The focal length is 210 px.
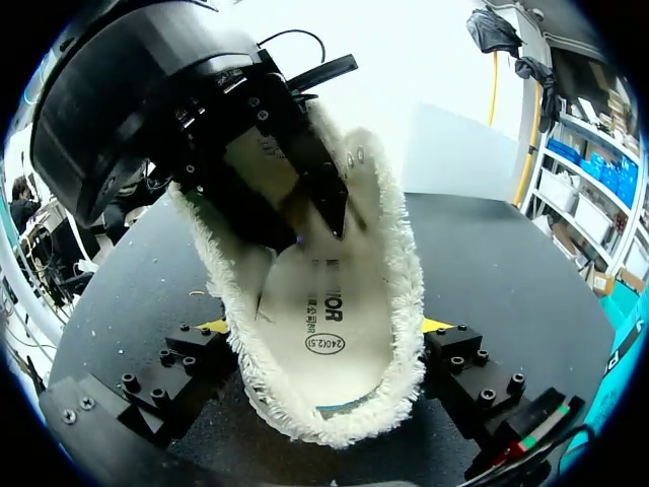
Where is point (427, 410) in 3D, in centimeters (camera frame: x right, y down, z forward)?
(5.2, 8.7, 7.5)

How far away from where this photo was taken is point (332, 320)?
0.323 ft

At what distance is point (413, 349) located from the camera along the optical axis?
0.214ft

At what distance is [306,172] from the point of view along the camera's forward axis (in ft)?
0.34

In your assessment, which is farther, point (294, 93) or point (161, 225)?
point (161, 225)

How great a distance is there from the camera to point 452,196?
31.4cm

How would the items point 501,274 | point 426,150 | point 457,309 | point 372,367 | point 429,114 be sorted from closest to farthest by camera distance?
point 372,367 < point 457,309 < point 501,274 < point 429,114 < point 426,150

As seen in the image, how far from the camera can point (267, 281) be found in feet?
0.38

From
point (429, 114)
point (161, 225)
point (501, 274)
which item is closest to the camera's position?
point (501, 274)

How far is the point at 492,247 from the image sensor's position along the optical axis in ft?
0.65

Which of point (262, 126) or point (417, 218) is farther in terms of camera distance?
point (417, 218)

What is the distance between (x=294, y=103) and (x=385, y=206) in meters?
0.06

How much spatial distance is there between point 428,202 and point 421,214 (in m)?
0.05

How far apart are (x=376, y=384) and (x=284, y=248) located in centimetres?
9.8

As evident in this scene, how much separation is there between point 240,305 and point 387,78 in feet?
4.62

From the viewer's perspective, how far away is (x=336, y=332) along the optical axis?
9.3 cm

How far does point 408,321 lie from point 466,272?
13.3cm

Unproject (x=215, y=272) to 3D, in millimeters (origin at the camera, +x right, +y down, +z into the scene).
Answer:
(-50, 14, 88)

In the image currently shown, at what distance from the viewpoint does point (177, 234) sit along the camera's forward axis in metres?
0.19

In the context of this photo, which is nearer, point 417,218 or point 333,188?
point 333,188

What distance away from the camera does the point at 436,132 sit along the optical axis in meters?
0.25

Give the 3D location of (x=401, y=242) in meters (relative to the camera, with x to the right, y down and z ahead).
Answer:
(0.030, 0.001, 0.082)

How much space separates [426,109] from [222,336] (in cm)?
32.5
